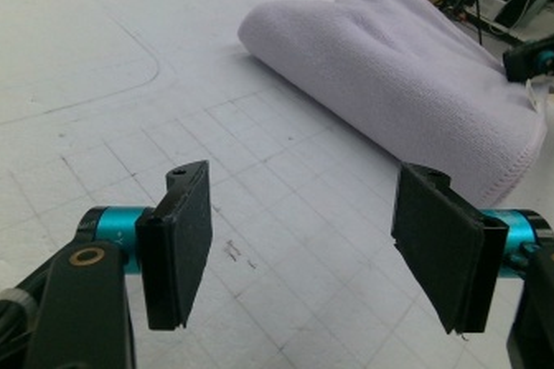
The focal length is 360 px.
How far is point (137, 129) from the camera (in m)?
0.180
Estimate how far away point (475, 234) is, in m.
0.068
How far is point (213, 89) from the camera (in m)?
0.221
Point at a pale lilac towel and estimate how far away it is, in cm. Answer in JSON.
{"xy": [370, 50], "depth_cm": 20.8}
